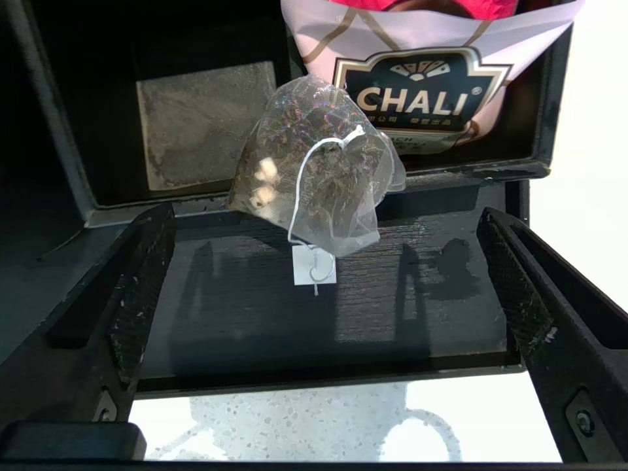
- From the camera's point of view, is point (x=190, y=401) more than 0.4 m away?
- No.
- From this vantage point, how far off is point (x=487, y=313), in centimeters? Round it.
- 21 cm.
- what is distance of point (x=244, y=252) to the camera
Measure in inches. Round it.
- 8 in.
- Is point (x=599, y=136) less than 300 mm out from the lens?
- Yes.
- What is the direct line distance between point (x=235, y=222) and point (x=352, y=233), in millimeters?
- 93 mm.
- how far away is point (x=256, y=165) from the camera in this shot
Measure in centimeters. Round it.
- 13 cm.
